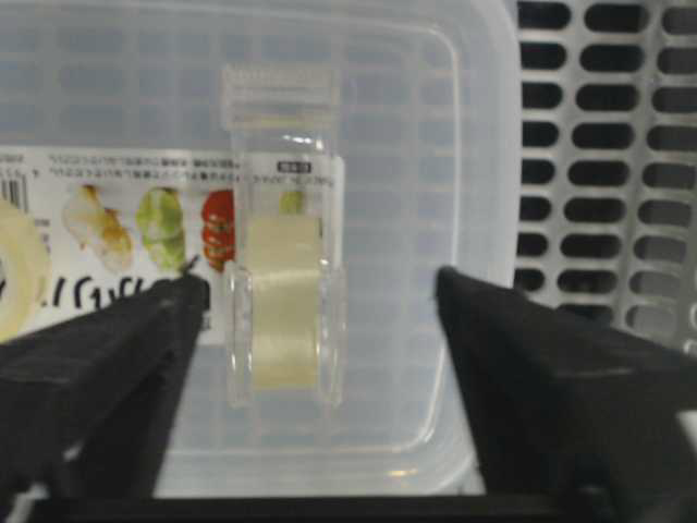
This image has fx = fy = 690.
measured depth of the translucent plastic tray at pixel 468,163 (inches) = 7.5
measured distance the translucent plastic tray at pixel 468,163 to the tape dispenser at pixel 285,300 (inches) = 2.8
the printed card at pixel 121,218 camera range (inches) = 7.3
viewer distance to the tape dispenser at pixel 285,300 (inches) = 6.1
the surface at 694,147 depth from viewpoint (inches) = 10.4
